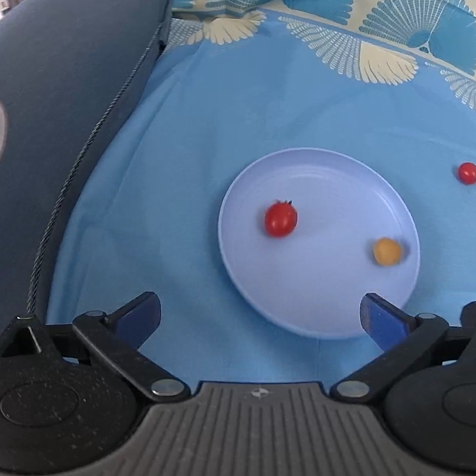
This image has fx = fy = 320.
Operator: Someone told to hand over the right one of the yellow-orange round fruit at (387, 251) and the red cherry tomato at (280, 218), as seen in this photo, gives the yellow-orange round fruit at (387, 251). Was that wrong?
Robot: No
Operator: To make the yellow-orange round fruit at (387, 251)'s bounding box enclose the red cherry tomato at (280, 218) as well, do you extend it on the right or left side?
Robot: Left
